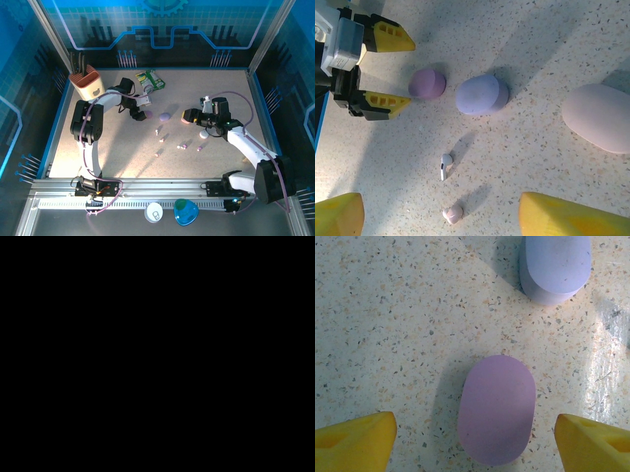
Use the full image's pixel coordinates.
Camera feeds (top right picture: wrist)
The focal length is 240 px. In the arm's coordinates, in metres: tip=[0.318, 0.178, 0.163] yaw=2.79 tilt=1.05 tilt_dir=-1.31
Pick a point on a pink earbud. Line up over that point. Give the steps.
Pink earbud: at (453, 213)
Spot straight below the gripper: (572, 199)
Error right in the image ≈ -0.122 m
Error up in the image ≈ -0.015 m
Image right, in the arm's axes = (cos(yaw), sin(yaw)) = (cos(2.79), sin(2.79)) = (-0.939, 0.344)
Image up, in the arm's axes = (-sin(yaw), cos(yaw)) = (-0.344, -0.939)
Move = error right × image right + error up × image up = -0.122 × (-0.939, 0.344) + (-0.015) × (-0.344, -0.939) = (0.120, -0.028) m
Goal = tip + move = (0.318, 0.178) + (0.120, -0.028) = (0.438, 0.150) m
Distance to move = √(0.120² + (-0.028)²) = 0.123 m
Lined up before moving (within 0.02 m)? 0.123 ≥ 0.02, so no
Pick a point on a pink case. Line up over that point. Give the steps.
Pink case: at (600, 117)
Spot straight below the gripper: (572, 199)
Error right in the image ≈ 0.037 m
Error up in the image ≈ 0.055 m
Image right, in the arm's axes = (cos(yaw), sin(yaw)) = (cos(2.79), sin(2.79)) = (-0.939, 0.344)
Image up, in the arm's axes = (-sin(yaw), cos(yaw)) = (-0.344, -0.939)
Move = error right × image right + error up × image up = 0.037 × (-0.939, 0.344) + 0.055 × (-0.344, -0.939) = (-0.054, -0.039) m
Goal = tip + move = (0.318, 0.178) + (-0.054, -0.039) = (0.264, 0.139) m
Distance to move = √((-0.054)² + (-0.039)²) = 0.067 m
Lined up before moving (within 0.02 m)? 0.067 ≥ 0.02, so no
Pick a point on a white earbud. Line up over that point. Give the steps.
White earbud: at (444, 166)
Spot straight below the gripper: (572, 199)
Error right in the image ≈ -0.132 m
Error up in the image ≈ 0.039 m
Image right, in the arm's axes = (cos(yaw), sin(yaw)) = (cos(2.79), sin(2.79)) = (-0.939, 0.344)
Image up, in the arm's axes = (-sin(yaw), cos(yaw)) = (-0.344, -0.939)
Move = error right × image right + error up × image up = -0.132 × (-0.939, 0.344) + 0.039 × (-0.344, -0.939) = (0.111, -0.082) m
Goal = tip + move = (0.318, 0.178) + (0.111, -0.082) = (0.429, 0.096) m
Distance to move = √(0.111² + (-0.082)²) = 0.138 m
Lined up before moving (within 0.02 m)? 0.138 ≥ 0.02, so no
